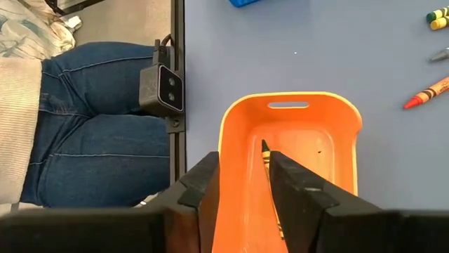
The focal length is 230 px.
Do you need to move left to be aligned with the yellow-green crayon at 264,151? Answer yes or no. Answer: no
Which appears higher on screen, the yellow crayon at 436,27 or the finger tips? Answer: the yellow crayon at 436,27
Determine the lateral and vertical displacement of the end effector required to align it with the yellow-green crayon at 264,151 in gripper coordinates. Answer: right by 1.1 in / down by 1.9 in
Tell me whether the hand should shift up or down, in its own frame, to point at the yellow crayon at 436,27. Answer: up
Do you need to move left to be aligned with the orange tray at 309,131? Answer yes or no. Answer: no
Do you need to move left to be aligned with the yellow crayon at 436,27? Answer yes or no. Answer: no
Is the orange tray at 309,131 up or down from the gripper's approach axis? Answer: down
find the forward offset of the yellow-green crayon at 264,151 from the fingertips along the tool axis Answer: 4.2 in
